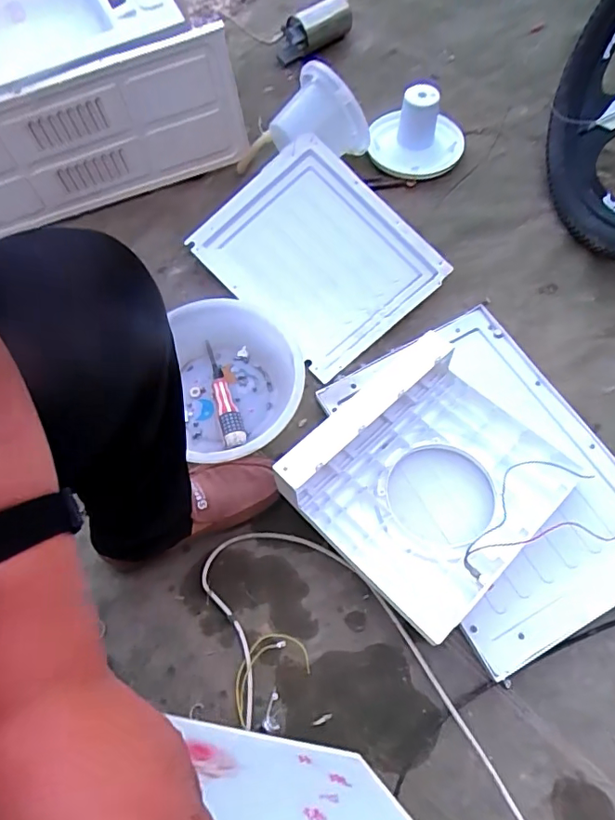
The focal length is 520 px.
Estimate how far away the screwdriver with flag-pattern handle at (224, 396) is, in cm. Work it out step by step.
Edges: (207, 342), (237, 447)
Real span ≈ 16.8 cm
Span in pixels = √((237 − 207)² + (447 − 342)²) = 109 px
Depth = focal length × real span / span in pixels = 520 × 16.8 / 109 = 80.1 cm
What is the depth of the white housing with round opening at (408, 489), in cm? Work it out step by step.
Edges: (346, 401), (510, 565)
Real span ≈ 29.8 cm
Span in pixels = √((510 − 346)² + (565 − 401)²) = 232 px
Depth = focal length × real span / span in pixels = 520 × 29.8 / 232 = 66.8 cm
